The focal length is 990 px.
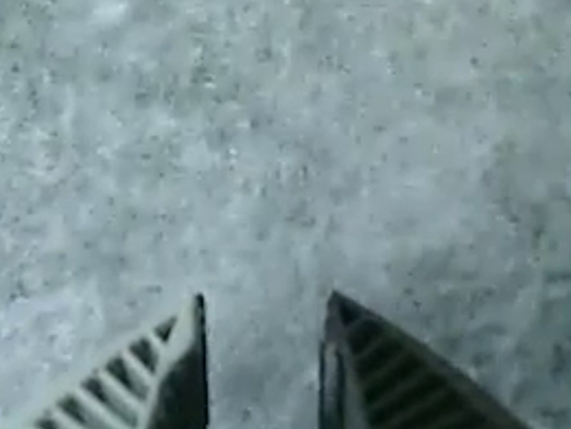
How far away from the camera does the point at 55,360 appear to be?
0.142 m

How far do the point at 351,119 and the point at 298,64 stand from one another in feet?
0.037

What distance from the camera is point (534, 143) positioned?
14.0cm

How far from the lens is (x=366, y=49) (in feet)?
0.474

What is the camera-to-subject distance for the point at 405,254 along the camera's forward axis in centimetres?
13.9

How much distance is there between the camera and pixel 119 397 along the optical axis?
10.6 centimetres

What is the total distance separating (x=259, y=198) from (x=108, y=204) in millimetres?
22

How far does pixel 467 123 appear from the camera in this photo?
142mm

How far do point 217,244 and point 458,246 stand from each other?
0.034 meters

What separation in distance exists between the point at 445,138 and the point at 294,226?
25 mm

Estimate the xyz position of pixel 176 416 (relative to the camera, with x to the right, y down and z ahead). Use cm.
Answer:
(-1.2, 2.2, 11.0)

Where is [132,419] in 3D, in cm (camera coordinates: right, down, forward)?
(-1.6, 2.1, 10.3)

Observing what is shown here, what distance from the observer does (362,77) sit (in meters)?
0.144

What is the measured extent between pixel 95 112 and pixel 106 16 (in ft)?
0.049

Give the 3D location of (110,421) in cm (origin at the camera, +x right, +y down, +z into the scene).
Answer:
(-1.8, 2.1, 10.2)

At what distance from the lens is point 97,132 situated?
146 mm

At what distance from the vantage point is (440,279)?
5.45 inches

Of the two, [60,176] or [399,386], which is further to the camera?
[60,176]

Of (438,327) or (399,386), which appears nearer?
(399,386)
